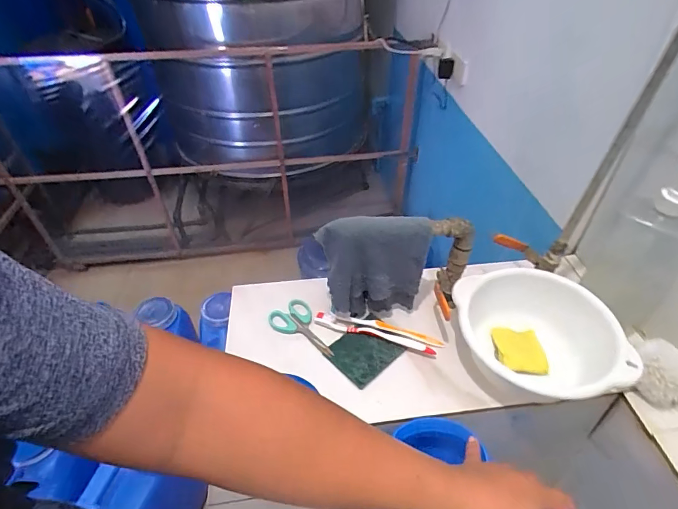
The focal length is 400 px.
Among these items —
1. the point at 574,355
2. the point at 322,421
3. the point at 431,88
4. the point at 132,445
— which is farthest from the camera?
the point at 431,88

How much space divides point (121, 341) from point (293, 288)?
1.407 ft

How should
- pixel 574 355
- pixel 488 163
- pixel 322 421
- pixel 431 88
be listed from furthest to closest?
pixel 488 163
pixel 431 88
pixel 574 355
pixel 322 421

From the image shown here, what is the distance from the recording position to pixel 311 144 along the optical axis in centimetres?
182.1

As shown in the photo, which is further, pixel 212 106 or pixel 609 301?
pixel 212 106

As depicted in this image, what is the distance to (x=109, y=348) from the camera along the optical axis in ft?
0.835

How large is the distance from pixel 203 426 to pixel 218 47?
1587 mm

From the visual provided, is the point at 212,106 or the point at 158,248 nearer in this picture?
the point at 212,106

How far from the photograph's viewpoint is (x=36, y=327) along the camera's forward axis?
0.231 m

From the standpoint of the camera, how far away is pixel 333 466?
292mm

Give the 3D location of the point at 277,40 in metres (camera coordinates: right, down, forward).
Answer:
(-0.251, -0.887, 1.691)

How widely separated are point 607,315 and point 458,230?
22.0cm

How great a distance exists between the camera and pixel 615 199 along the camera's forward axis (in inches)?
24.08

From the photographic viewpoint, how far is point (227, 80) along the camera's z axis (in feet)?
5.300

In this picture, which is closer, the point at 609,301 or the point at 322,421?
the point at 322,421

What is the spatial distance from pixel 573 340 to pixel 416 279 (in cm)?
23.3

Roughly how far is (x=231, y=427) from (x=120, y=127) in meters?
1.839

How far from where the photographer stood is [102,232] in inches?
80.37

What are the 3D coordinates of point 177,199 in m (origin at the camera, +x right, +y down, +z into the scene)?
(-0.797, -0.269, 2.020)

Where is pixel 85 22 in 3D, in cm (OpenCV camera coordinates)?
(-130.2, -119.4, 214.2)

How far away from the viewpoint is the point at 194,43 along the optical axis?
1.616 m

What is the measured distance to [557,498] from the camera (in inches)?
14.24

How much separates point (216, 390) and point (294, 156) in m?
1.632
